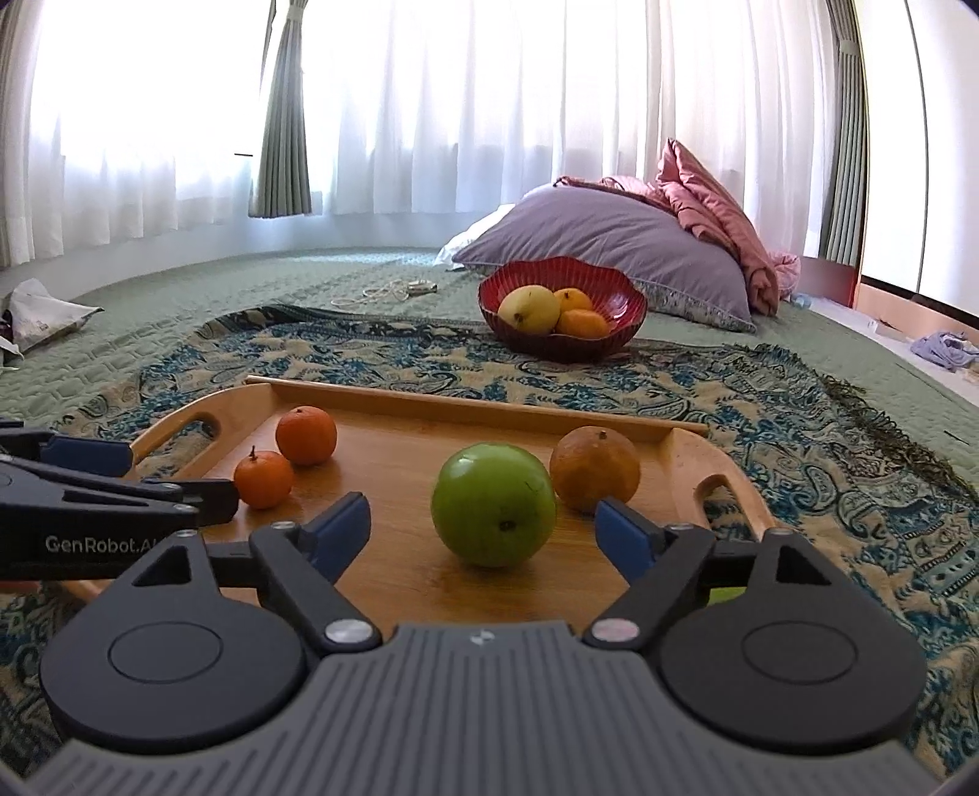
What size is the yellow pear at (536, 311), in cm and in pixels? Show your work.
True size ≈ 6.9 cm
Opposite edges: (505, 296), (557, 322)
Apparent size = √((557 - 505)² + (322 - 296)²) = 58 px
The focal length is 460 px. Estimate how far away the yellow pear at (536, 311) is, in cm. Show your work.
Depth = focal length × true size / apparent size = 460 × 6.9 / 58 = 54.7 cm
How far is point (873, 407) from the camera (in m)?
0.44
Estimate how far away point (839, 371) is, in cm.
57.1
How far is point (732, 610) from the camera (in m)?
0.06
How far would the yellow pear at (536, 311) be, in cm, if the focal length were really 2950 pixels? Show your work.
Depth = focal length × true size / apparent size = 2950 × 6.9 / 58 = 350.9 cm
